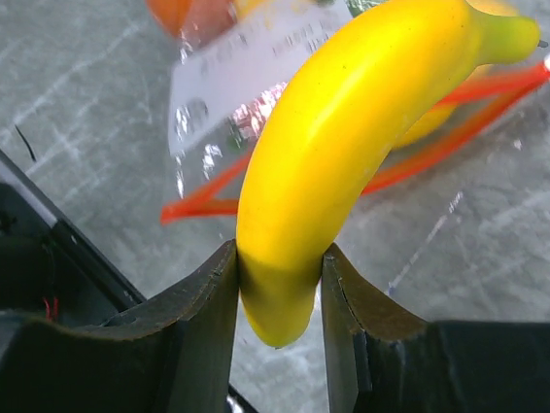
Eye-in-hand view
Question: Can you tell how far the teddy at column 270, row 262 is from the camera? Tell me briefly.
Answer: I don't see a teddy.

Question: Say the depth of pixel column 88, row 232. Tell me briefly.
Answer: Roughly 34.5 cm from the viewpoint.

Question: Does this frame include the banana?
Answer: Yep.

